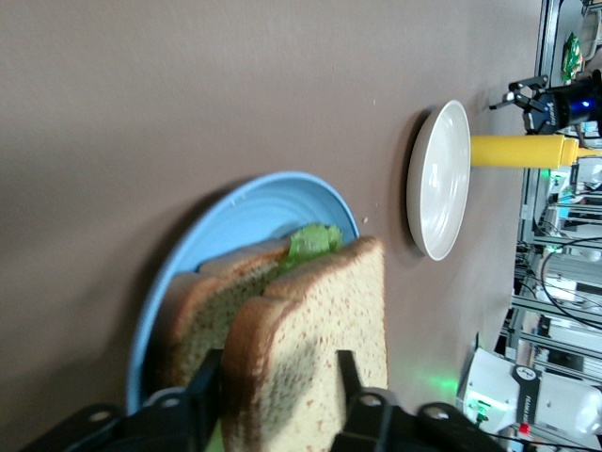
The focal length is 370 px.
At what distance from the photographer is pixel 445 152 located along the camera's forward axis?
49.1 centimetres

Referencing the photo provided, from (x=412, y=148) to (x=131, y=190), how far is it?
0.339 metres

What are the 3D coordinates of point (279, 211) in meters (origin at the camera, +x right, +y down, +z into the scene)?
(-0.016, -0.012, 0.242)

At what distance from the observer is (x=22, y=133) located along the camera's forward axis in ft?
0.432

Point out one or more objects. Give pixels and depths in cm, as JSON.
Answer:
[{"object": "bottom slice", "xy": [194, 312], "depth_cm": 16.9}, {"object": "green lettuce", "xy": [315, 240], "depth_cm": 24.1}]

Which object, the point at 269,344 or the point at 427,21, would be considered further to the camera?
the point at 427,21

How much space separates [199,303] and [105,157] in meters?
0.077

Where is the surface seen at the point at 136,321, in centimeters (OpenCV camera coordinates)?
(-8.2, 4.5, 17.7)

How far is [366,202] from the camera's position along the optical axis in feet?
1.147

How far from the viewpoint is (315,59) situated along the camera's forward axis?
0.260 meters

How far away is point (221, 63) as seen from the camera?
7.77 inches

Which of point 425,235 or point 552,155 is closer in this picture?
point 425,235

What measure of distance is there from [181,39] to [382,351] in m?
0.219

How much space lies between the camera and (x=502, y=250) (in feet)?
3.721

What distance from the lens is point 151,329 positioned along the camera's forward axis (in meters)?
0.171

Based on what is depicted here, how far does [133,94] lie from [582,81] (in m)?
0.690

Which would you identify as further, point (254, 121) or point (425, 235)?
point (425, 235)

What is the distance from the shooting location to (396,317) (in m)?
0.455
